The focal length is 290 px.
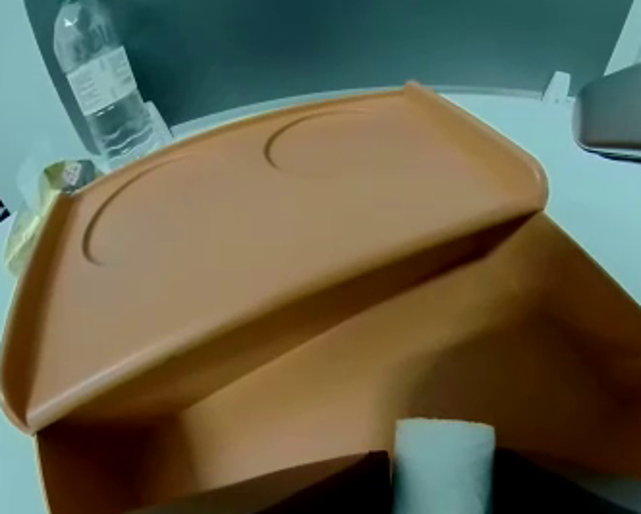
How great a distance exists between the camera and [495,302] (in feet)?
0.473

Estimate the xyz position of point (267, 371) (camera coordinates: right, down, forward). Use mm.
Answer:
(-29, 57, 148)

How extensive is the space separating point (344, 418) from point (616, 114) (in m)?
0.166

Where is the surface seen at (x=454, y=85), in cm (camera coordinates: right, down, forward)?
(18.2, -27.2, 39.6)

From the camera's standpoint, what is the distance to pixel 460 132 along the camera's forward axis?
153mm

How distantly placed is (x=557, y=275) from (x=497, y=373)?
0.062 m

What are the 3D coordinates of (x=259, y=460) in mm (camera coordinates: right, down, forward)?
(-34, 90, 121)

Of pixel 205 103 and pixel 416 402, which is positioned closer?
pixel 416 402

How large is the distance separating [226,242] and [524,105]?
496 mm

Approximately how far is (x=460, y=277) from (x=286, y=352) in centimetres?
10.7

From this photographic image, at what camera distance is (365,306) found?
15.4 cm

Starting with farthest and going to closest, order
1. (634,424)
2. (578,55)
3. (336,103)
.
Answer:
1. (578,55)
2. (336,103)
3. (634,424)

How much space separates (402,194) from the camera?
12.7 cm

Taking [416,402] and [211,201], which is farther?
[211,201]

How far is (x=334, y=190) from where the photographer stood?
0.445 feet

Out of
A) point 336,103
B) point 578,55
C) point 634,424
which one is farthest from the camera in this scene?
point 578,55

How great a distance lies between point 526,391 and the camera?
0.360 ft

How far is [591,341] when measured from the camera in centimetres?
10.2

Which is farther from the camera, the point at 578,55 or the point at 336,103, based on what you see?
the point at 578,55

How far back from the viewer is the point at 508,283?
0.148 m

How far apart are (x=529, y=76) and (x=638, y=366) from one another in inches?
19.57

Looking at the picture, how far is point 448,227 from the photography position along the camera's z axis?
109 millimetres
